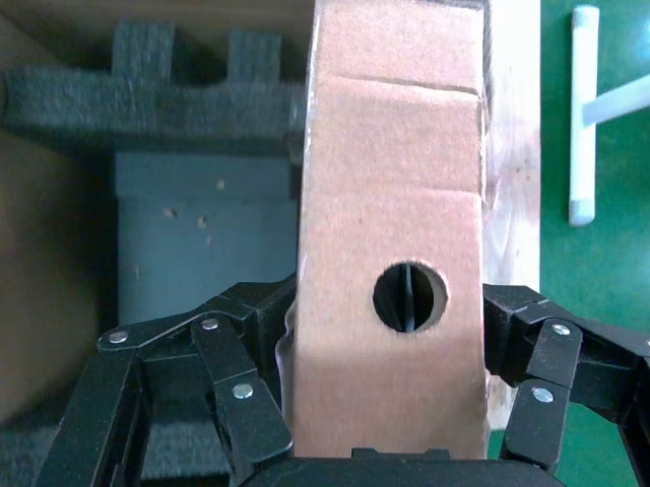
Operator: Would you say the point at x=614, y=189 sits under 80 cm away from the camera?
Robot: No.
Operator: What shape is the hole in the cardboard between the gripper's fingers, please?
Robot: The hole is round.
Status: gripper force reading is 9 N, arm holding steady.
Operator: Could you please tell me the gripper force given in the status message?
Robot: 9 N
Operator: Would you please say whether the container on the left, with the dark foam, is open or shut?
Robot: It is open.
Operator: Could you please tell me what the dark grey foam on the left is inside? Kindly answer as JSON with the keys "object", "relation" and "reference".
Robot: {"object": "dark grey foam", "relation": "in", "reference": "cardboard box"}
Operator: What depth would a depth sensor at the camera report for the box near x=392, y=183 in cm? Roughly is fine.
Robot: Approximately 12 cm.
